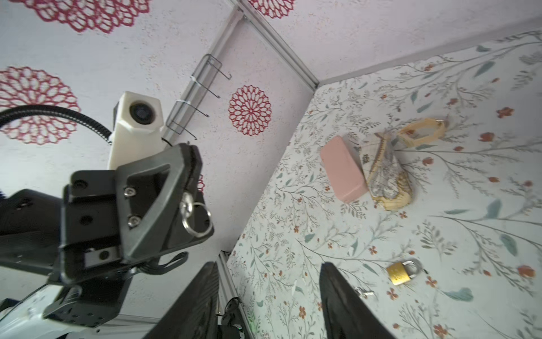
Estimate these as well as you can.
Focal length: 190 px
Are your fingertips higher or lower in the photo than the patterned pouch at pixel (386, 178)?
lower

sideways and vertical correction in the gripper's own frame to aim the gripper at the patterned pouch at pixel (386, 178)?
208 mm to the right, 80 mm down

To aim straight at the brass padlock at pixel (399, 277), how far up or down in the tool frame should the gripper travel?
174 mm down

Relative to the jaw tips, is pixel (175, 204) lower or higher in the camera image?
higher

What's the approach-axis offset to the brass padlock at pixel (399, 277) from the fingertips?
approx. 114 mm

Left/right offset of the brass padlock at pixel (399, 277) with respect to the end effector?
193 mm to the right

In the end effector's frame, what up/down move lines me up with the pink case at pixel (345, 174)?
112 mm down

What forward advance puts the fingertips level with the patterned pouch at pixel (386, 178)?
approx. 221 mm

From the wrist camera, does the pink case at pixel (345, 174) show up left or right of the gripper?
right

